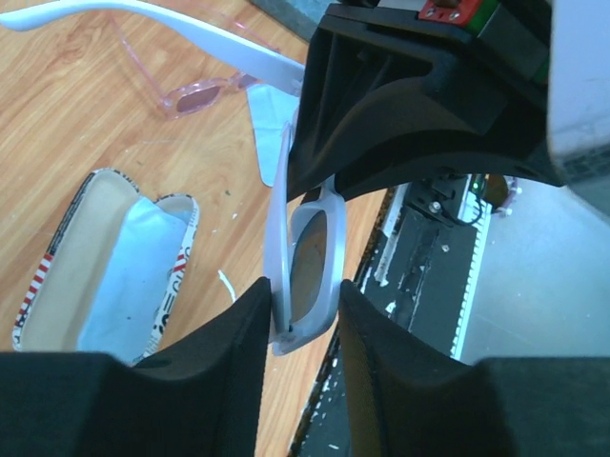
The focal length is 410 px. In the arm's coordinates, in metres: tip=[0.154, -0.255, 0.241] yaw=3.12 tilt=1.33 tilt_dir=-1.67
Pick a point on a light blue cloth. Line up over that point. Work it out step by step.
Light blue cloth: at (272, 105)
Where the gripper would land: (301, 283)
Error right in the image: about 0.030 m, after correcting for the viewing angle (in raw pixels, the point is left of the landing spot)
Error up in the image: about 0.288 m
Image right, in the arm's axes = (cos(yaw), sin(yaw)) = (cos(3.12), sin(3.12)) = (-1.000, 0.022)
Image up, in the arm's axes = (-sin(yaw), cos(yaw)) = (-0.022, -1.000)
Move = error right * image right + error up * image up = 0.030 * (-1.000, 0.022) + 0.288 * (-0.022, -1.000) = (-0.036, -0.287) m
Goal = tip + move = (0.154, -0.255) + (-0.036, -0.287) = (0.118, -0.542) m
Distance to move = sqrt((-0.036)^2 + (-0.287)^2) = 0.289 m
Lined up already (within 0.02 m)? 0.289 >= 0.02, so no
